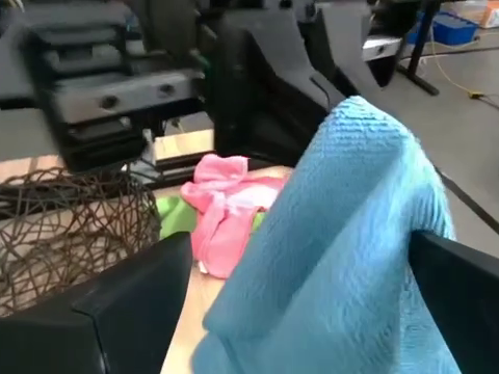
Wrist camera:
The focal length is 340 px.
[INFO] vertical error from the gripper axis to the hanging towel @ (350, 239), wrist view: 0.2 centimetres up
